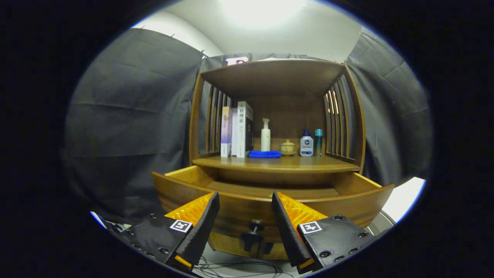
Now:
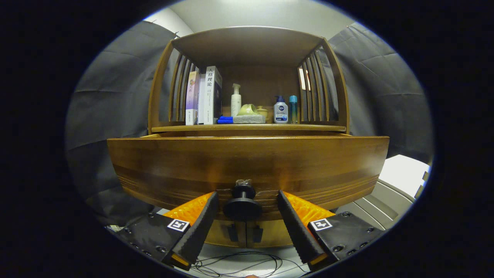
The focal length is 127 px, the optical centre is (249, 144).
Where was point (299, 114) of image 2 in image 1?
[324, 145]
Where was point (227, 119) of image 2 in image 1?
[257, 154]
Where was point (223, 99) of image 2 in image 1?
[254, 131]
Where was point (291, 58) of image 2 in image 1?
[316, 87]
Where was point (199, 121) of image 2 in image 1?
[232, 153]
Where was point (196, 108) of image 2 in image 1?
[230, 142]
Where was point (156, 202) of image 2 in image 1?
hidden
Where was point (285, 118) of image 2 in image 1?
[310, 151]
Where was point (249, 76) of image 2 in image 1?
[278, 107]
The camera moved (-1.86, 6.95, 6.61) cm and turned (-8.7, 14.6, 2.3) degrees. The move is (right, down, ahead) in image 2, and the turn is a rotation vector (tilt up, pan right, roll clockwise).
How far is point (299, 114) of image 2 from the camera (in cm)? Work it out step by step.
Match in image 1: (324, 145)
Lens distortion: too large to triangulate
Estimated depth ≈ 60.7 cm
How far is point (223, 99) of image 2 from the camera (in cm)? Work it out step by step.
Match in image 1: (254, 131)
Lens distortion: too large to triangulate
Estimated depth ≈ 59.6 cm
